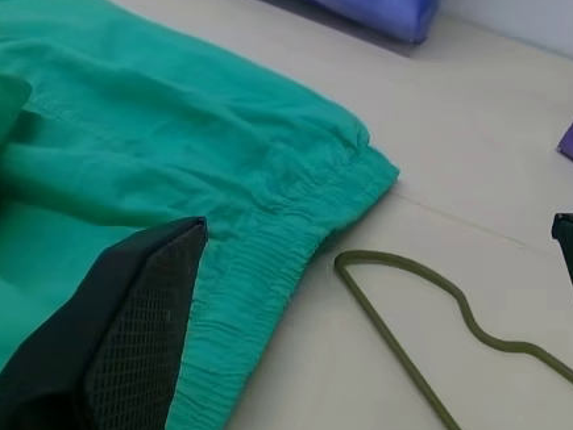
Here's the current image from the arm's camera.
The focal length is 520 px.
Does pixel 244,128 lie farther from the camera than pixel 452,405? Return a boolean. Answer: True
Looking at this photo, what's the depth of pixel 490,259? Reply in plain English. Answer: Pixel 490,259 appears at a camera distance of 26 centimetres.
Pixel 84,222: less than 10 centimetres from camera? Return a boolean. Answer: False
